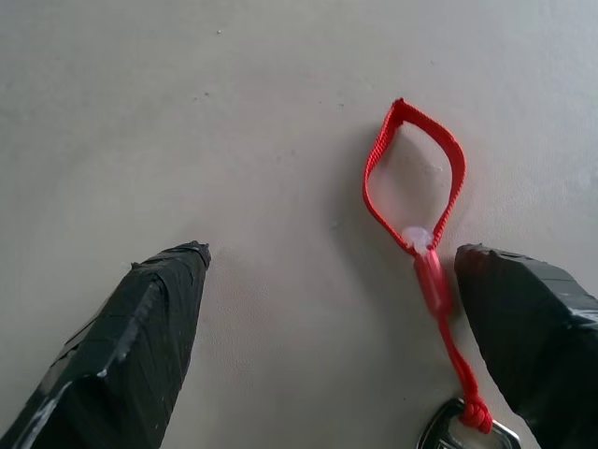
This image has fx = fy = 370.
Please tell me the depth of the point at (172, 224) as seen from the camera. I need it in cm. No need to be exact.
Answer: The camera is 12cm from the point at (172, 224).
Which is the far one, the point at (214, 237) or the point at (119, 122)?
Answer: Looks like the point at (119, 122).
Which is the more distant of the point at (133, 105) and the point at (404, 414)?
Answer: Looks like the point at (133, 105).
